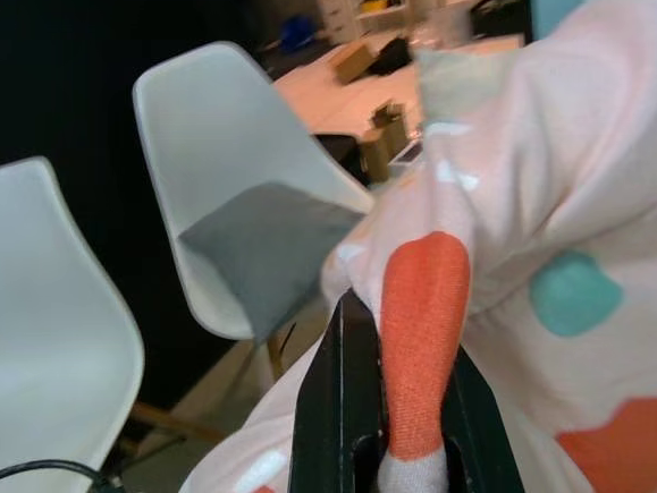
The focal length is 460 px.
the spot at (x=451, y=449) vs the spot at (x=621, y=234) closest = The spot at (x=451, y=449).
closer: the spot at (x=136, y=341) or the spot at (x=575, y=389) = The spot at (x=575, y=389).
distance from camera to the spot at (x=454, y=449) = 0.064 m.
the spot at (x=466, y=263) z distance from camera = 0.080 m.
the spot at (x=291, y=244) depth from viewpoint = 0.863 m.
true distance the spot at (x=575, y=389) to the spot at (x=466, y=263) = 0.073 m.
